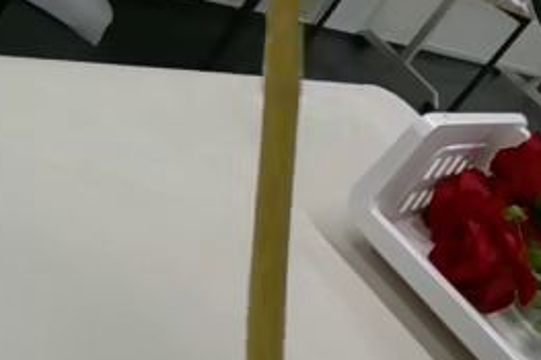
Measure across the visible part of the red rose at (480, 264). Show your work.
Physical span ≈ 7.7 cm
Endpoints: (467, 221), (495, 310)
Span in pixels = √((495 − 467)² + (310 − 221)²) = 93 px
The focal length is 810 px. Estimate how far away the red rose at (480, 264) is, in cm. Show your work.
Distance from the camera = focal length × physical span ÷ span in pixels = 810 × 7.7 ÷ 93 = 67.1 cm
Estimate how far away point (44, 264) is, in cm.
44.5
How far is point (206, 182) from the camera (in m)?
0.62
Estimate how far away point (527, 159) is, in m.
0.74
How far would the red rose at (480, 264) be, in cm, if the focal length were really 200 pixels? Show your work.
Distance from the camera = focal length × physical span ÷ span in pixels = 200 × 7.7 ÷ 93 = 16.6 cm
